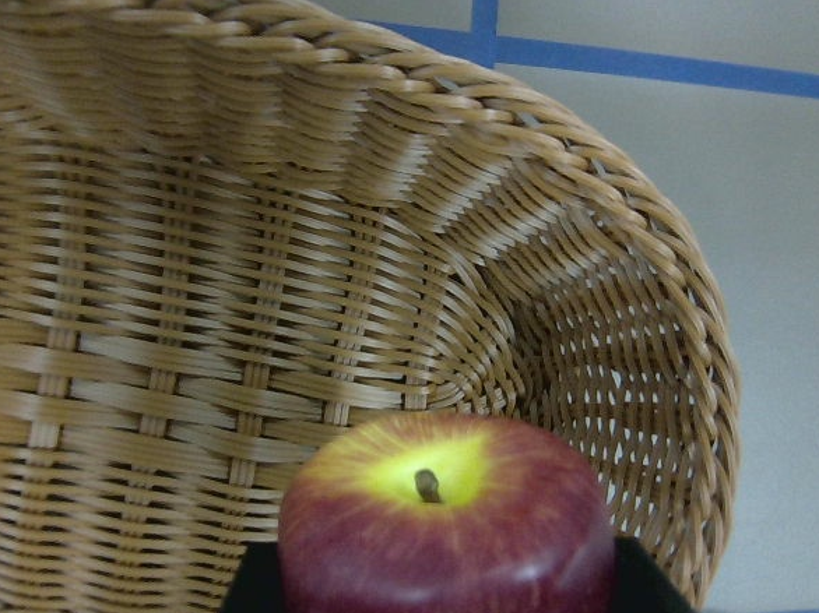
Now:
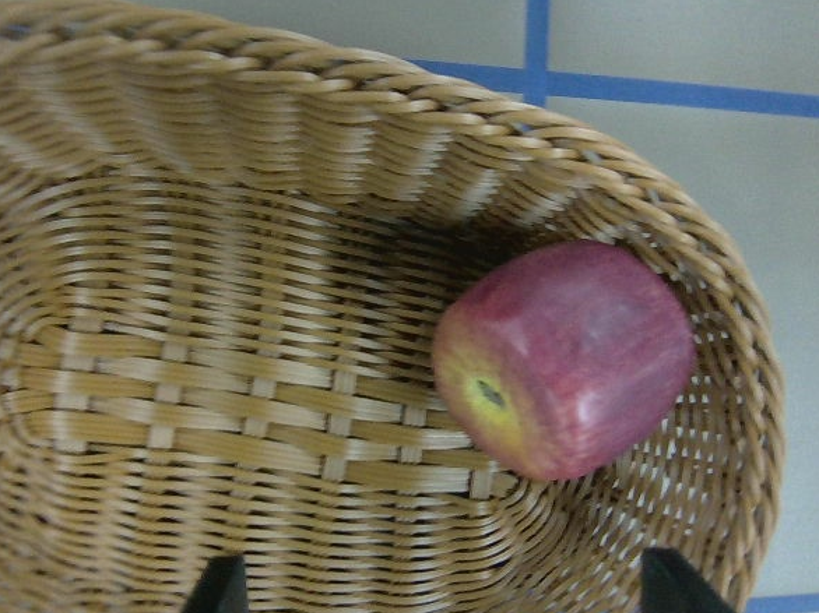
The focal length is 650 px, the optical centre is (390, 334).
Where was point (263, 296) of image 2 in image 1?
[165, 277]
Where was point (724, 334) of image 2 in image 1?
[675, 326]
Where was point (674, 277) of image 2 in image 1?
[622, 261]
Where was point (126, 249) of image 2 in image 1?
[10, 220]
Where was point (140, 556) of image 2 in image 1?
[21, 568]
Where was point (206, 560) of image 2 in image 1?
[96, 573]
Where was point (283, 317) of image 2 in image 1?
[187, 301]
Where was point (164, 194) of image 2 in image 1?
[54, 159]
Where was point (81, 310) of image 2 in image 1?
out of view
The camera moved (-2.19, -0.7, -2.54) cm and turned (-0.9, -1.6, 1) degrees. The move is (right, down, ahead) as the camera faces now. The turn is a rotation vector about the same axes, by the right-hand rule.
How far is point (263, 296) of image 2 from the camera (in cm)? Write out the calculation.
Same point in image 1: (165, 277)
Lens distortion: small
Corrected for the turn = (165, 277) rotated by (0.9, 1.6, -1) degrees = (184, 271)
Shift in x = 184 − 263 = -79 px
Pixels from centre = 184 − 390 = -206 px
Depth = (focal length × move right − pixels from centre × move ahead) / shift = (650 × (-2.19) − (-206) × (-2.54)) / (-79) = (-1423.5 − 523.24) / (-79) = -1946.74 / (-79) = 24.6 cm
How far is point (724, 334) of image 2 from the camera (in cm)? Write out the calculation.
Same point in image 1: (675, 326)
Lens distortion: small
Corrected for the turn = (675, 326) rotated by (0.9, 1.6, -1) degrees = (697, 310)
Shift in x = 697 − 724 = -27 px
Pixels from centre = 697 − 390 = 307 px
Depth = (focal length × move right − pixels from centre × move ahead) / shift = (650 × (-2.19) − 307 × (-2.54)) / (-27) = (-1423.5 − (-779.78)) / (-27) = -643.72 / (-27) = 23.8 cm
